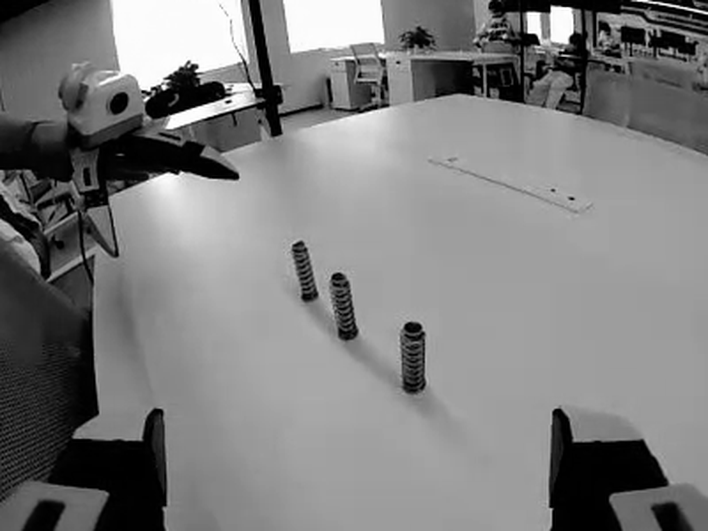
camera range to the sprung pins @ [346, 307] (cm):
28
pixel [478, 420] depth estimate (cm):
22
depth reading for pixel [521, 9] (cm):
265
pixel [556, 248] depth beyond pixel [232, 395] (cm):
10
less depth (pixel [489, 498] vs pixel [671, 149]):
pixel [489, 498]
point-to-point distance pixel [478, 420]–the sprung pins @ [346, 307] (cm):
13
